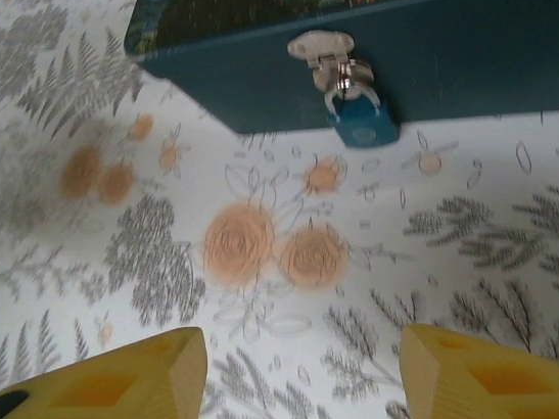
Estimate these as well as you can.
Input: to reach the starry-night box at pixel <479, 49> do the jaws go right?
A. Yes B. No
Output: A
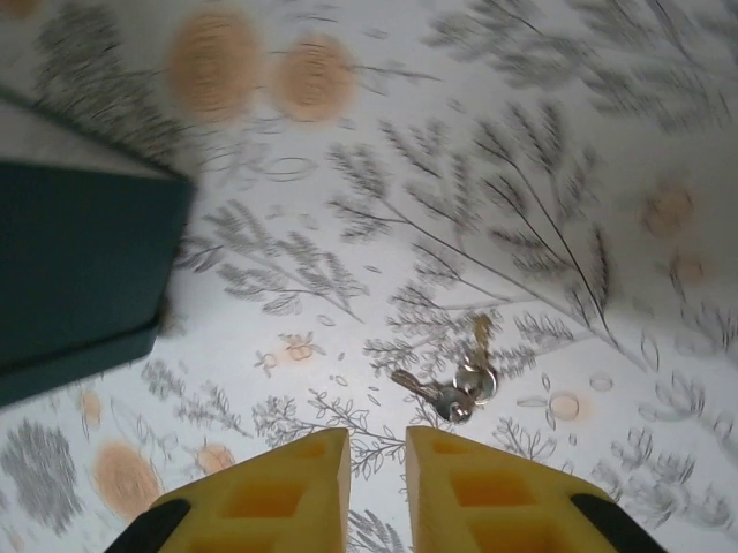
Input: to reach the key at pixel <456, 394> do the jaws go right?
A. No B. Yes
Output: B
